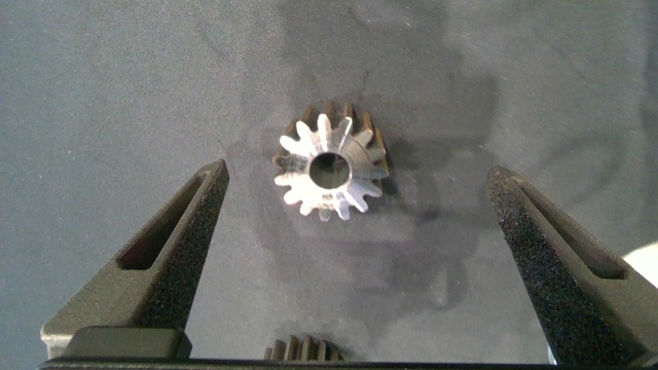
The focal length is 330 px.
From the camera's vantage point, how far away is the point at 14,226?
0.173m

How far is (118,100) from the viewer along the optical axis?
141 mm

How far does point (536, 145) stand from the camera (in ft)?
0.460

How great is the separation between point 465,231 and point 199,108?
0.438ft

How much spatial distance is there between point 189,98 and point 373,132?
0.257ft

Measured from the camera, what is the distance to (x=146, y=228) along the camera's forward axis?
87mm

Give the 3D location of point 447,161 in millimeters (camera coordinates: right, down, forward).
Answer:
(52, -10, 145)

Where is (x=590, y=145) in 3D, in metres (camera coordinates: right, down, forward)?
(0.110, -0.016, 0.139)

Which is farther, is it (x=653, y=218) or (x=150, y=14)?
(x=653, y=218)

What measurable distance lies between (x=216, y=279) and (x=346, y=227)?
0.258 feet

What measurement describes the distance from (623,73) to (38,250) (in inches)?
11.26

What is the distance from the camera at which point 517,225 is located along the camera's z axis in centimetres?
10.2

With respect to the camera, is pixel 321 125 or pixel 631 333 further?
pixel 321 125

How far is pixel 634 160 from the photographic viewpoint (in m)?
0.141

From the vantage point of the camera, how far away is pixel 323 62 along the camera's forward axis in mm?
130

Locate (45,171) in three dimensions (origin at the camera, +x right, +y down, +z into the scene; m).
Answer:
(-0.135, -0.006, 0.158)

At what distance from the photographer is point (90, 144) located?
150mm

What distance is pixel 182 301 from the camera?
0.086 metres

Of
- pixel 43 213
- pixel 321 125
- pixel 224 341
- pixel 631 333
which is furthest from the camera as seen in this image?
pixel 224 341

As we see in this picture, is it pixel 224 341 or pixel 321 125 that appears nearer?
pixel 321 125

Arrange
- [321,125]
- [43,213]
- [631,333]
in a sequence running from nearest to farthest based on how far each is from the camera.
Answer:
[631,333] < [321,125] < [43,213]

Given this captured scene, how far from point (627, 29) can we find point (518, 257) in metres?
0.095

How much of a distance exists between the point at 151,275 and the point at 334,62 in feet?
0.320
